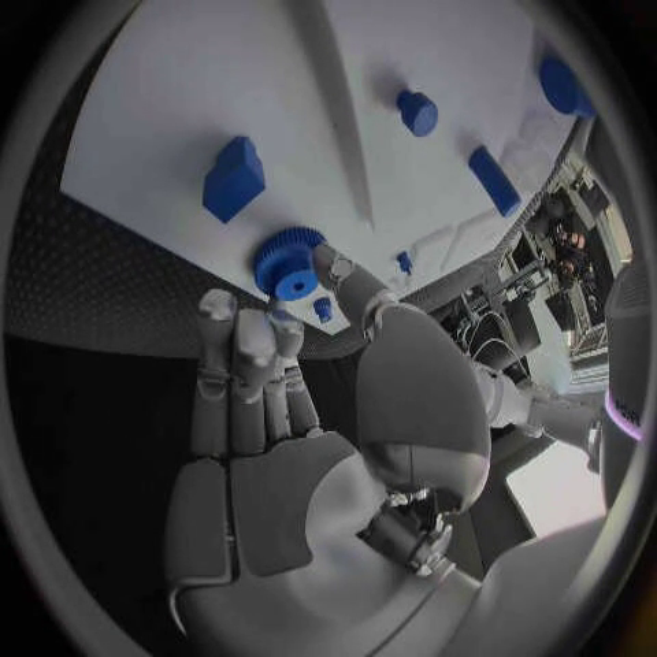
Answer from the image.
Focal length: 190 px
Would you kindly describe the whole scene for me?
A grey robotic hand is reaching toward a large blue gear on a white tabletop. Several other blue pieces of different shapes are spread across the table. Cluttered equipment can be seen in the background on the right.

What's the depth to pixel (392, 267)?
21.3 cm

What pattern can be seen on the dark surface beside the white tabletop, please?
It has a regular pattern of small dots.

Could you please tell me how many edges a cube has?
A cube has twelve edges.

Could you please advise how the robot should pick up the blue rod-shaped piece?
Grip it gently across its rounded sides so that it doesn't roll away.

